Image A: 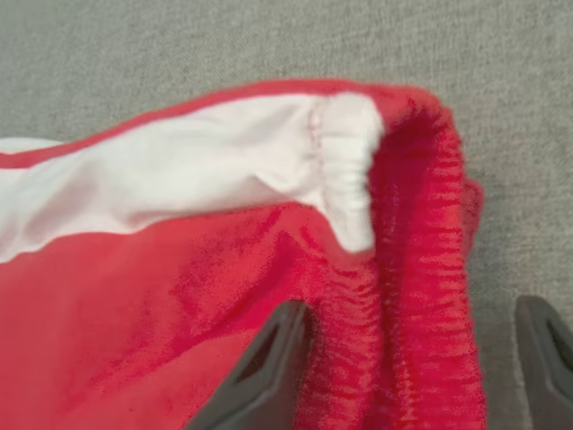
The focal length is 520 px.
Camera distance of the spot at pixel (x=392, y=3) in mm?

approx. 141 mm

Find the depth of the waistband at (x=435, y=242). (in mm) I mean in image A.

approx. 95 mm

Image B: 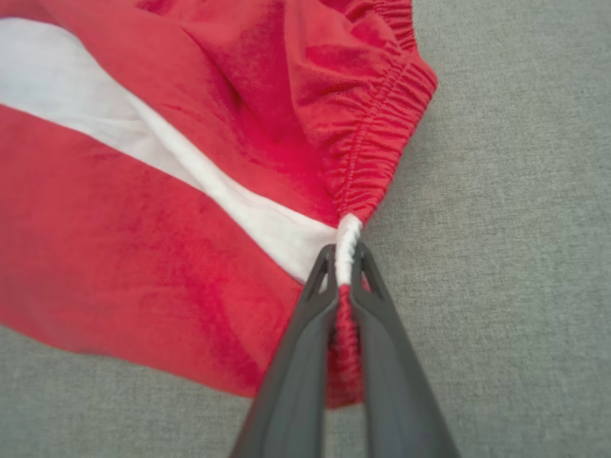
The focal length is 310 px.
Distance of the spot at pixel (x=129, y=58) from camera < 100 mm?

no

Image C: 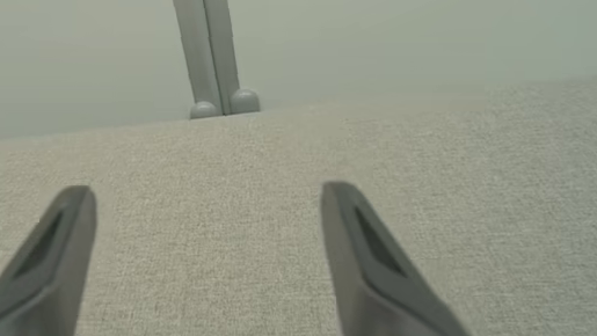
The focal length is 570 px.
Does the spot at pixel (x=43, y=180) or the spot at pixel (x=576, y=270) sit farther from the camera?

the spot at pixel (x=43, y=180)

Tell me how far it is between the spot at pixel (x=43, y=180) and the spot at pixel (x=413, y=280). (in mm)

approx. 360 mm

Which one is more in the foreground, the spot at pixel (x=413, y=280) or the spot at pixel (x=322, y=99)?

the spot at pixel (x=413, y=280)

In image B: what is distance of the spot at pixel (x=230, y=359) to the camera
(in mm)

approx. 113 mm

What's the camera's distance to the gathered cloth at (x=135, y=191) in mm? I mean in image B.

approx. 152 mm

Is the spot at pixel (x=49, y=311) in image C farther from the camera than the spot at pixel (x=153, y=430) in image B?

no

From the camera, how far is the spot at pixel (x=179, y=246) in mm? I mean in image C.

approx. 311 mm

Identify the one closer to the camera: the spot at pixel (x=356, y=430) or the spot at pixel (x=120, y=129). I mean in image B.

the spot at pixel (x=356, y=430)

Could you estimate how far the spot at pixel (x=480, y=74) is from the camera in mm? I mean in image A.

approx. 119 mm

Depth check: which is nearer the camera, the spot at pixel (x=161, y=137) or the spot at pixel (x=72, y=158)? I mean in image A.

the spot at pixel (x=161, y=137)

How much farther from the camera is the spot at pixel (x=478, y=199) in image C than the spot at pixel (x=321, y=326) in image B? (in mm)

265 mm

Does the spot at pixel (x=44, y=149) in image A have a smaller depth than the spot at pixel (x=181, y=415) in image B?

no

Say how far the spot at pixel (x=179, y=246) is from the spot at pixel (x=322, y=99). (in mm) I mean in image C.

approx. 514 mm

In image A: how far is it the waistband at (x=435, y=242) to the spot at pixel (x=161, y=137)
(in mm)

approx. 70 mm

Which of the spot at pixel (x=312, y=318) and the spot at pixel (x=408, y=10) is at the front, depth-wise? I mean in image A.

the spot at pixel (x=312, y=318)

